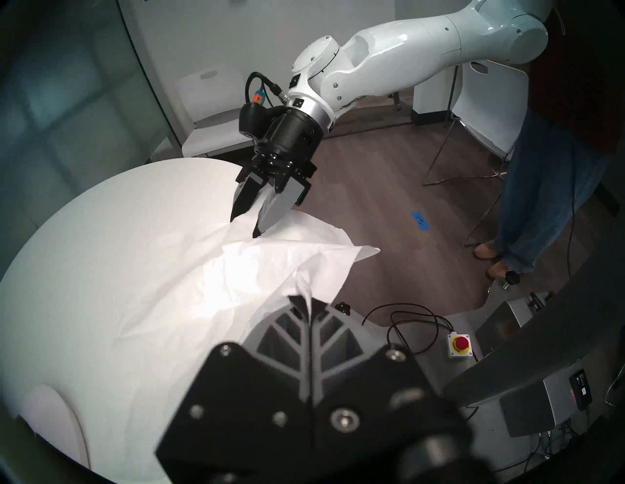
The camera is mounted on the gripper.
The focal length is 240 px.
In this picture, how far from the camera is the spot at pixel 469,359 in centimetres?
70.6

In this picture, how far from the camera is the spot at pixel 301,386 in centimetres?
6.7

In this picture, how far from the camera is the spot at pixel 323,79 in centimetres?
29.8

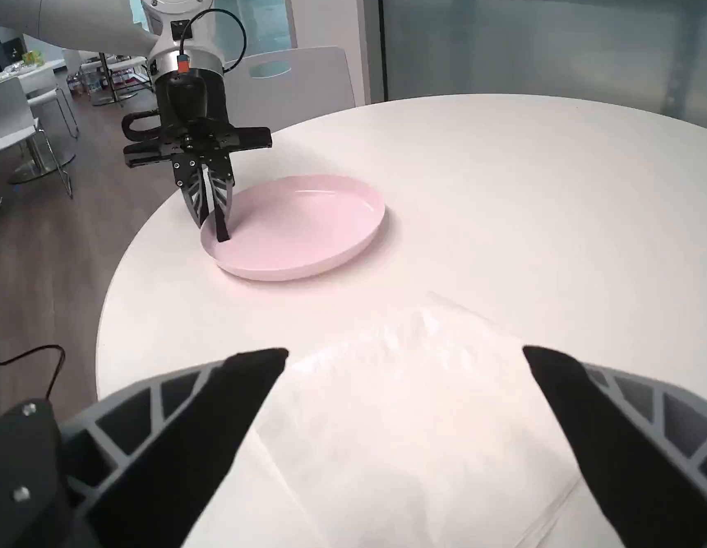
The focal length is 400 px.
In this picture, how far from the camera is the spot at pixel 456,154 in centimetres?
54.2

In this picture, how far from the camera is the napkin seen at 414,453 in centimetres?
22.1

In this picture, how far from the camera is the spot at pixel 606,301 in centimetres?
29.0

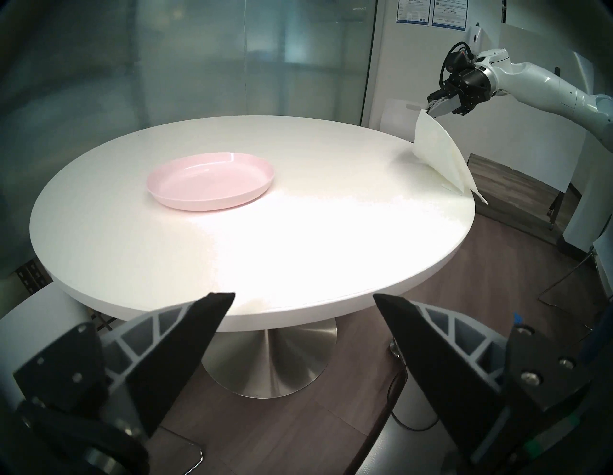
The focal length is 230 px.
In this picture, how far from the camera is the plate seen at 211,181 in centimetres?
35.2

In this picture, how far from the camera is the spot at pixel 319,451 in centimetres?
62.5

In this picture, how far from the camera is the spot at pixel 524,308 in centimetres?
108.6

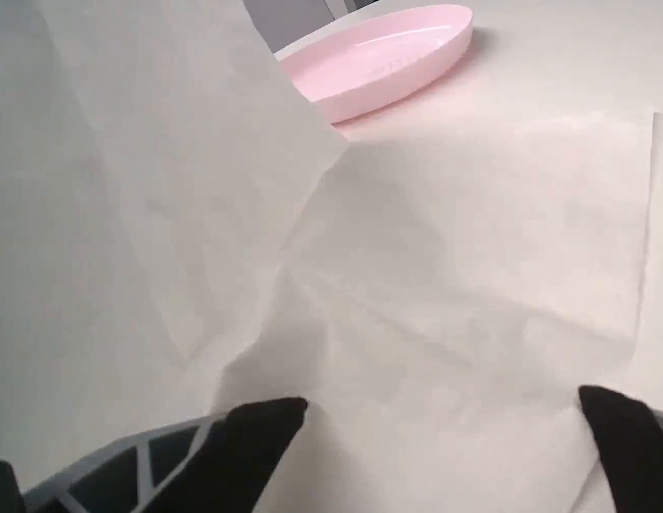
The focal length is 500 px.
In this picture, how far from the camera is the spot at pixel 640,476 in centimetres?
7.8

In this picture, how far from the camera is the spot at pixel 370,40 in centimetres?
44.0

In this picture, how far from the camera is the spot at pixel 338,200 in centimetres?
23.2

